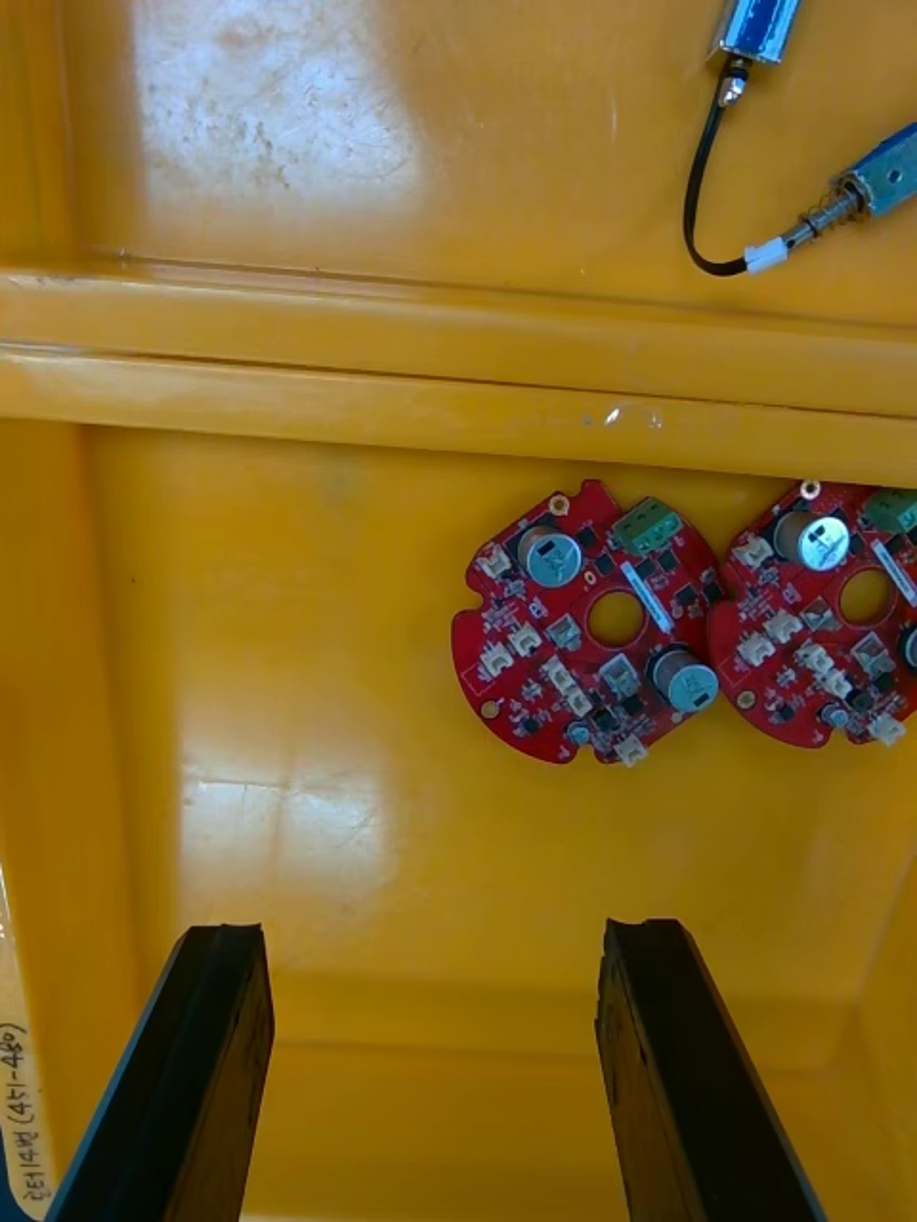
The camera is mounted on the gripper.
How broad is the circuit board at (x=535, y=669) (inches)? Round it. Answer: 3 in.
